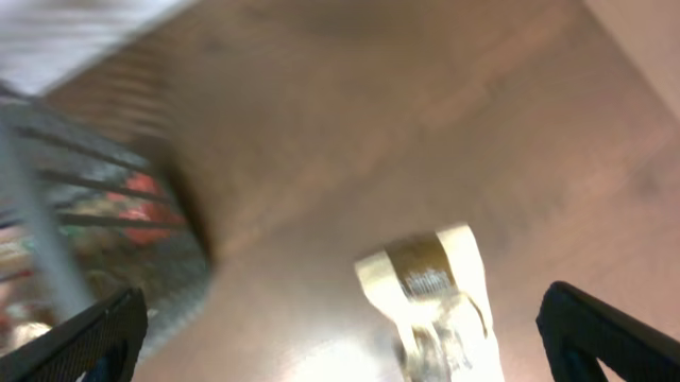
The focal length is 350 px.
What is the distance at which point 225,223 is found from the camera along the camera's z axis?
18.38 inches

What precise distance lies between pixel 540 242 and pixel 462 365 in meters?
0.180

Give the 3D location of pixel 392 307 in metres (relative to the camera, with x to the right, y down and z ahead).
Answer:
(0.071, 0.150, 0.436)

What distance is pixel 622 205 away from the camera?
0.429 metres

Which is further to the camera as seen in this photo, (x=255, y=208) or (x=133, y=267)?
(x=255, y=208)

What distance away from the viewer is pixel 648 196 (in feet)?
1.404

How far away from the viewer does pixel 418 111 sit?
0.461 m

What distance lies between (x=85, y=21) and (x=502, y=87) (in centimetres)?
55.5

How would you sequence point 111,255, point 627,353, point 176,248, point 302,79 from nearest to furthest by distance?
point 627,353 < point 111,255 < point 176,248 < point 302,79

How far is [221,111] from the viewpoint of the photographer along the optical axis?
483 millimetres

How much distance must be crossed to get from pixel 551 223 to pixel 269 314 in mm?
381

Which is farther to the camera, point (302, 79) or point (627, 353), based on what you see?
point (302, 79)

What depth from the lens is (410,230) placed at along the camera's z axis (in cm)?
44.7

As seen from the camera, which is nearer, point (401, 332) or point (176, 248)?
point (176, 248)

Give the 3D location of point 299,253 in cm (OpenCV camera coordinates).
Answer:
(-5.0, 8.4, 45.5)

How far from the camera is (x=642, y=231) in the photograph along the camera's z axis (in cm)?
42.5

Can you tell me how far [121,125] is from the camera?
49.3cm

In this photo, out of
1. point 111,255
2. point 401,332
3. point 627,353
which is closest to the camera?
point 627,353

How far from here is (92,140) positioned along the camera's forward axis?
1.057ft

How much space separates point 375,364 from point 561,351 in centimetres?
39.3

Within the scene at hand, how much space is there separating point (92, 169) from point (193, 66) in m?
0.255

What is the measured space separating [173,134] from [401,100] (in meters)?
0.320

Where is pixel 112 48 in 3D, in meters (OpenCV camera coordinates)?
(-0.332, -0.209, 0.505)
